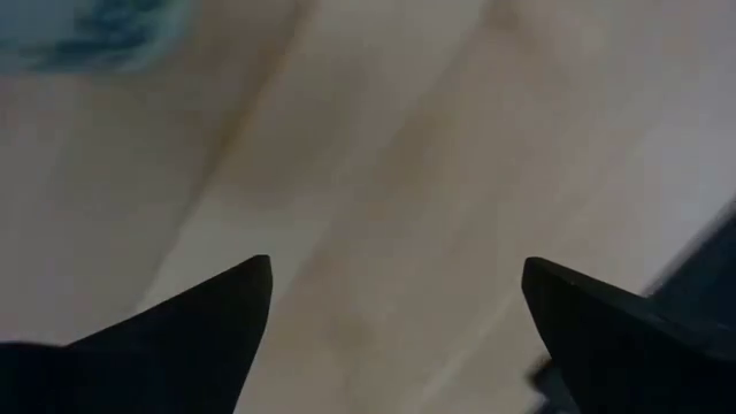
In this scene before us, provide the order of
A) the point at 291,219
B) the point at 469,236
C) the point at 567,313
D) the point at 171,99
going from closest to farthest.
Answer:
the point at 567,313, the point at 171,99, the point at 291,219, the point at 469,236

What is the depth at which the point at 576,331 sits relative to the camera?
8.3 centimetres

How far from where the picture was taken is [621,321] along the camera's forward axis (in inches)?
2.79

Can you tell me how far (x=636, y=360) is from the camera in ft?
0.22

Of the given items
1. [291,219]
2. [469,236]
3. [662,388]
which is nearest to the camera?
[662,388]

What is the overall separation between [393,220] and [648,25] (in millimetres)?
128

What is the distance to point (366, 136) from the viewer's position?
14.2cm

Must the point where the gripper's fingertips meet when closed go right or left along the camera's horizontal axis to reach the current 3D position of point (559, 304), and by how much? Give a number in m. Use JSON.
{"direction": "right", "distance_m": 0.035}

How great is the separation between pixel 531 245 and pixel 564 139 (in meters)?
0.05

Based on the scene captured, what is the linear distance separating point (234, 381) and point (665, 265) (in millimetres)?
226

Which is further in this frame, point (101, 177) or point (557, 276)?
point (101, 177)

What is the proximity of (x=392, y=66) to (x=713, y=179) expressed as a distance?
17.6 cm

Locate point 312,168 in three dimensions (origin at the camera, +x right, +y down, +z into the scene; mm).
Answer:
(-22, -16, 142)

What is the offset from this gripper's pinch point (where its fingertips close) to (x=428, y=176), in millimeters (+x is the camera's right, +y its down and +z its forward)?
(14, -33, 44)

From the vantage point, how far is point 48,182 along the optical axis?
12.5cm

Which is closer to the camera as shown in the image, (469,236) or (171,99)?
(171,99)

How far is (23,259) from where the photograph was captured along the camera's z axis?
13.2cm

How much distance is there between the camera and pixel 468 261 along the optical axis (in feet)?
0.57

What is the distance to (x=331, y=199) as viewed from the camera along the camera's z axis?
14.9cm

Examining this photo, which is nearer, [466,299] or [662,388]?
[662,388]

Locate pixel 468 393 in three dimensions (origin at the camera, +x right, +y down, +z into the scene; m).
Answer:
(0.055, 0.103, 0.209)

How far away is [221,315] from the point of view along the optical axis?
75 millimetres

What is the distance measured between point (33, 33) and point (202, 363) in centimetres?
11.3

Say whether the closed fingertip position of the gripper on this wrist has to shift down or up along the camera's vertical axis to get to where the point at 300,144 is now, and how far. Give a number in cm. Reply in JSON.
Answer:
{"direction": "up", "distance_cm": 4.4}

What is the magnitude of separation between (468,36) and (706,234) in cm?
17.6

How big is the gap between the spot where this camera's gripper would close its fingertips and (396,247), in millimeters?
54

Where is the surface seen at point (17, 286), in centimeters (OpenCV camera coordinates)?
(-12.9, 2.8, 13.5)
